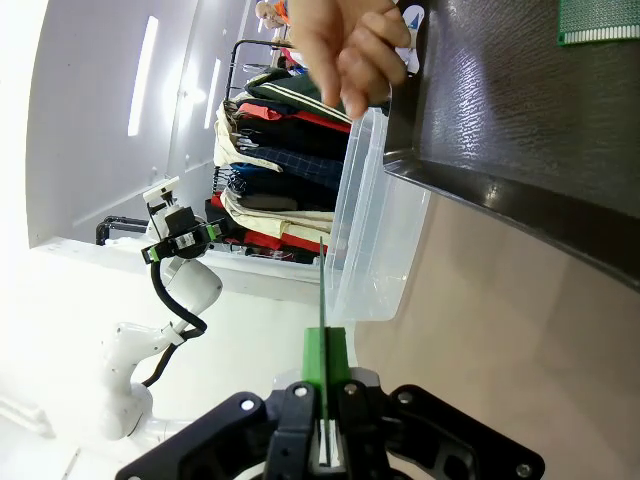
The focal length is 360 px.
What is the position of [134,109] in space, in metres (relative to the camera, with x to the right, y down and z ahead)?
(-1.634, -1.218, 2.715)

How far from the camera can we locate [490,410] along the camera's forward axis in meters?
0.259

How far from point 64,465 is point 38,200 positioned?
2.201 metres

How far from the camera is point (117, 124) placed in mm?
2512

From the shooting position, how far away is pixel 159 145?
11.551ft

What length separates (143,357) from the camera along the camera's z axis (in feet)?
2.418

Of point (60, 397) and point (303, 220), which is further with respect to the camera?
point (60, 397)

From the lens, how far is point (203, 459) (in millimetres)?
80

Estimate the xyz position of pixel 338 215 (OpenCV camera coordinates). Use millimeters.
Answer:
(34, -61, 668)

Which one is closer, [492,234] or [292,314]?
[492,234]

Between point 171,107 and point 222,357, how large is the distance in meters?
2.945

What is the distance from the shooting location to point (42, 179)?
5.549 feet

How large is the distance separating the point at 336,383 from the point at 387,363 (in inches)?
18.87

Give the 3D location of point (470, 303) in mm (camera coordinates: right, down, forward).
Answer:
(151, 56, 339)

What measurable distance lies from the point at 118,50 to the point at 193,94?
2027 mm

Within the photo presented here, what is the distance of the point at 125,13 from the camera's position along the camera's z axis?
80.34 inches

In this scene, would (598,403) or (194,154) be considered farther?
(194,154)

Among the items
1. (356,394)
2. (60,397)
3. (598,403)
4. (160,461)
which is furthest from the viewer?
(60,397)

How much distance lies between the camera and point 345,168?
25.23 inches

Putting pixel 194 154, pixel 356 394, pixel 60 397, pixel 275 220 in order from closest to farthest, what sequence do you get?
pixel 356 394 < pixel 275 220 < pixel 60 397 < pixel 194 154

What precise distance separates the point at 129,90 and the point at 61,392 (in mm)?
2494

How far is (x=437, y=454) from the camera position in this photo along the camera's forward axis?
0.087m

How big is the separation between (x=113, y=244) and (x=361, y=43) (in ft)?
7.157
